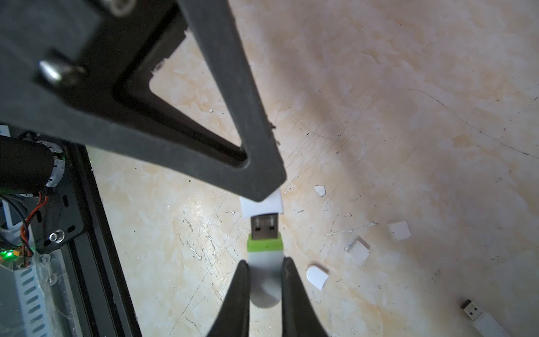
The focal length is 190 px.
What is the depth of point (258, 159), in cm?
6.4
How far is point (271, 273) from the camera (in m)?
0.089
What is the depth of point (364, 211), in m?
0.215
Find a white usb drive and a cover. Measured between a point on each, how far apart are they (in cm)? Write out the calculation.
White usb drive: at (265, 280), depth ≈ 9.0 cm
Cover: at (263, 205), depth ≈ 7.7 cm
Gap across the image ≈ 3.6 cm
Depth gap = 9.0 - 7.7 = 1.3 cm
Distance = √(gap across the image² + depth gap²) = √(3.6² + 1.3²) = 3.8 cm
